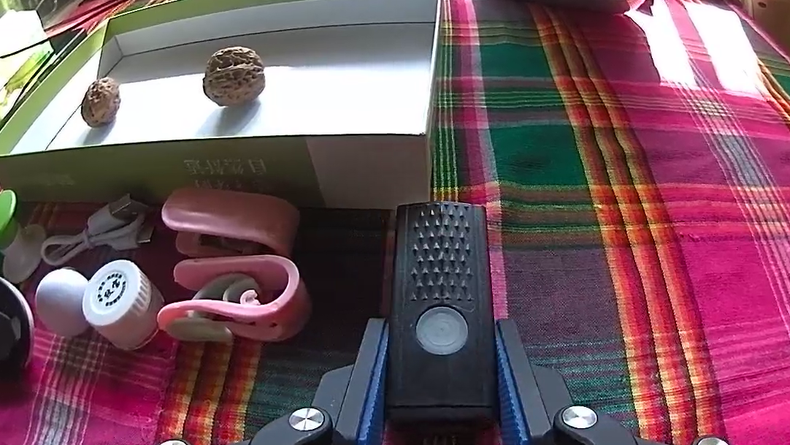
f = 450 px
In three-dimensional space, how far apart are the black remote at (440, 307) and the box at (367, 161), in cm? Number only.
5.5
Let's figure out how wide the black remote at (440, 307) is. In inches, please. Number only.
1.0
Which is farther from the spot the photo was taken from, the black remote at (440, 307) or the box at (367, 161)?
box
